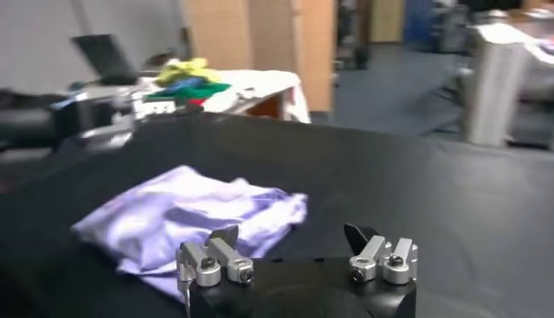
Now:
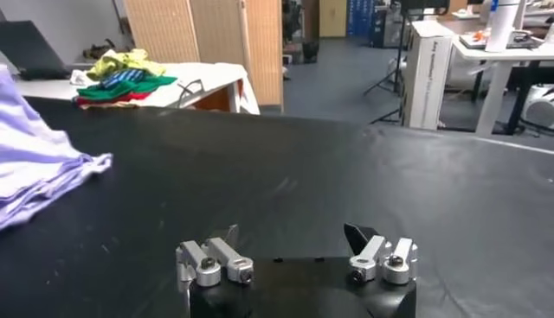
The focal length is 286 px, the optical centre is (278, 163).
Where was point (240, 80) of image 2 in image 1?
[292, 88]
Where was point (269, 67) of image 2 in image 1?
[320, 74]
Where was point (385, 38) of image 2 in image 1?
[444, 43]
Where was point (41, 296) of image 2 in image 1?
[112, 284]
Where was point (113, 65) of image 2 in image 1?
[176, 73]
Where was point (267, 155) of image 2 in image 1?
[318, 166]
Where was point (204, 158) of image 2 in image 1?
[256, 165]
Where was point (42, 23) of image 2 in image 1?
[118, 35]
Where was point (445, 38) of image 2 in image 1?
[518, 44]
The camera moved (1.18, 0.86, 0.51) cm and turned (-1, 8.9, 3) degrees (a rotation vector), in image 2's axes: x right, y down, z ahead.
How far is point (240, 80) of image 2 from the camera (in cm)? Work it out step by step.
Match in image 1: (292, 88)
Lens distortion: small
Corrected for the turn = (292, 88) rotated by (1, -8.9, -3) degrees = (243, 83)
Shift in x = 243 - 240 = 3 px, too small to triangulate
Estimated depth ~ 134.8 cm
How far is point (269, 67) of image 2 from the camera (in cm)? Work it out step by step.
Match in image 1: (320, 74)
Lens distortion: small
Corrected for the turn = (320, 74) rotated by (1, -8.9, -3) degrees = (271, 68)
Shift in x = 271 - 269 = 2 px, too small to triangulate
Estimated depth ~ 267.5 cm
